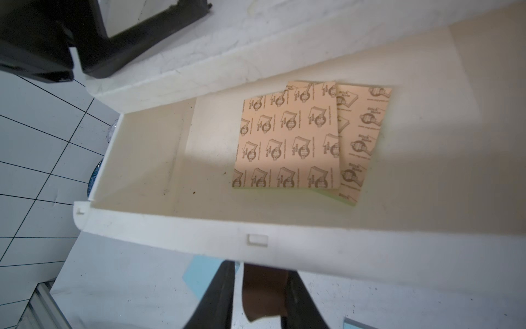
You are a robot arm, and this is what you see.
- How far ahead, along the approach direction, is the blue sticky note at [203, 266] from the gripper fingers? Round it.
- Estimated 15 cm.
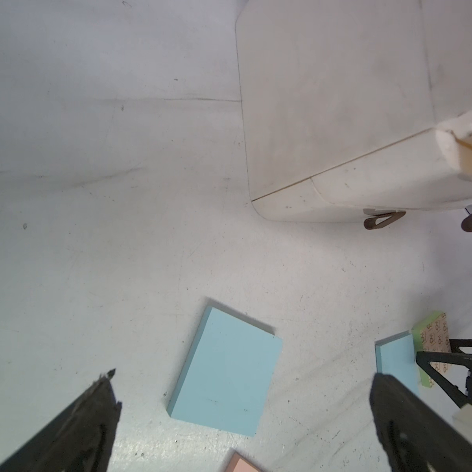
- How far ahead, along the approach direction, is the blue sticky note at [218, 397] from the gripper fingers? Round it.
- Estimated 7 cm.
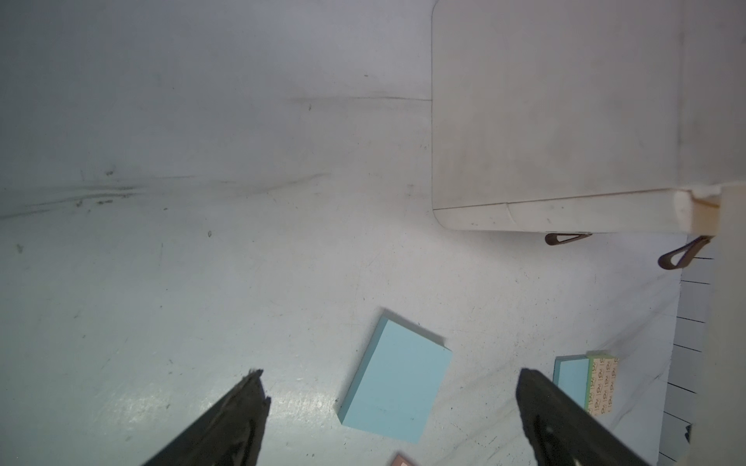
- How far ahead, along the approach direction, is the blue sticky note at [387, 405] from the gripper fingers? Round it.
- Estimated 7 cm.
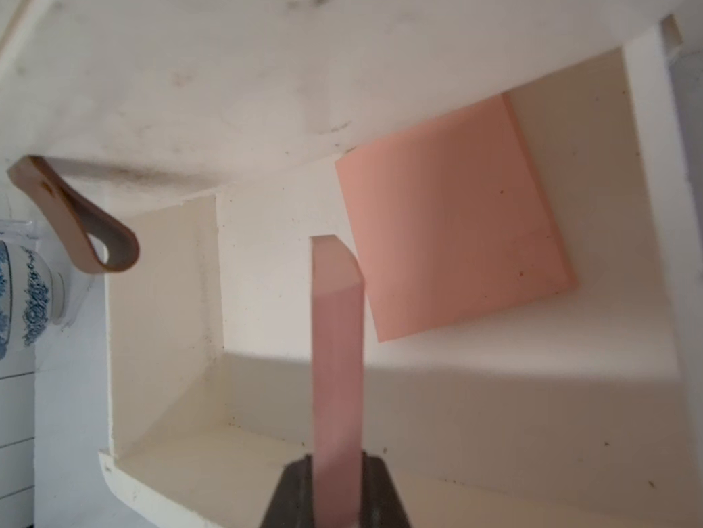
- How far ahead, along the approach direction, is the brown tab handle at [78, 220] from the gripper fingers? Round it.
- Estimated 4 cm.
